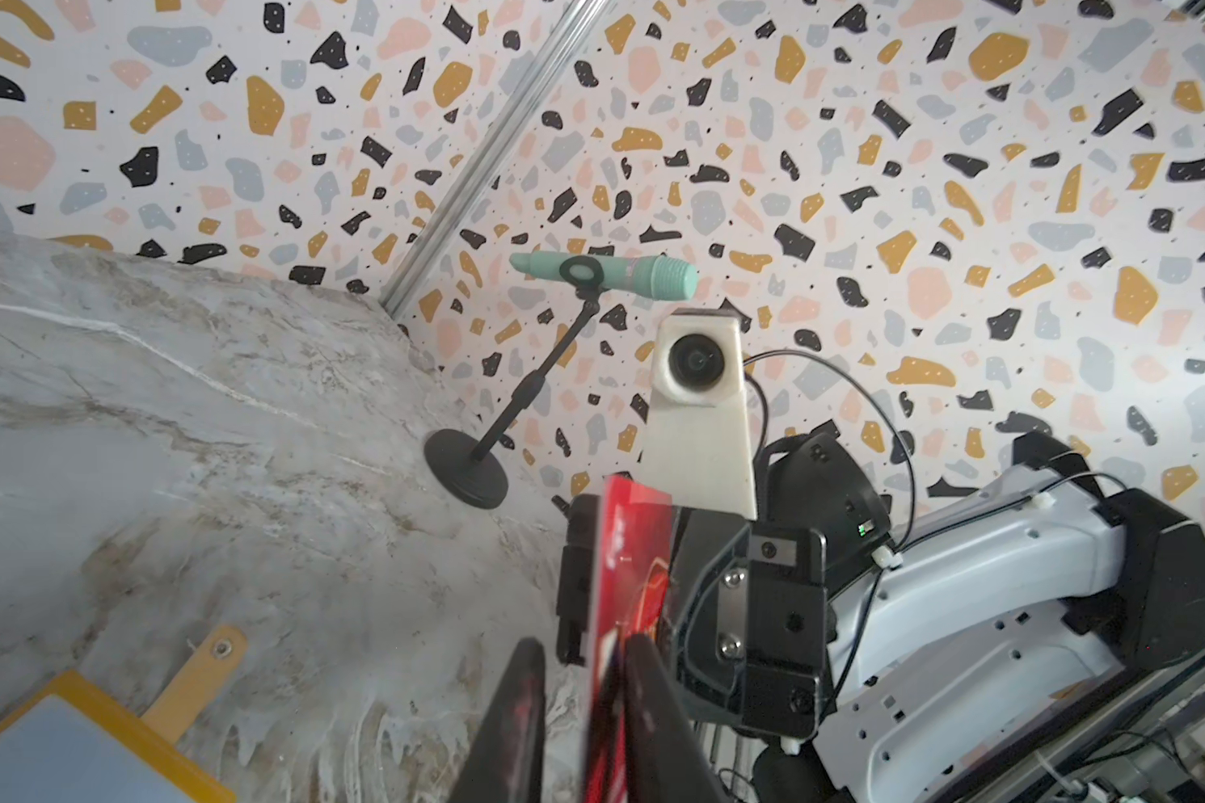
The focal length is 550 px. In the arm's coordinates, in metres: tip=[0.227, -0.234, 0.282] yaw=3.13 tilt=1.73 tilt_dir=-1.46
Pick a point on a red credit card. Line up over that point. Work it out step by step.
Red credit card: pixel (632, 550)
Spot straight below the gripper: below the image
Offset right in the image ≈ -0.003 m
Offset up in the image ≈ 0.008 m
Image right, in the arm's axes = (cos(yaw), sin(yaw)) = (cos(3.13), sin(3.13)) = (-1.000, 0.012)
Image up, in the arm's axes = (-sin(yaw), cos(yaw)) = (-0.012, -1.000)
Move = offset right * image right + offset up * image up = -0.003 * (-1.000, 0.012) + 0.008 * (-0.012, -1.000) = (0.003, -0.008) m
New position = tip + move = (0.227, -0.234) + (0.003, -0.008) = (0.230, -0.242) m
Distance to move = sqrt(0.003^2 + (-0.008)^2) = 0.009 m
Lined up already (within 0.02 m)? 0.009 < 0.02, so yes
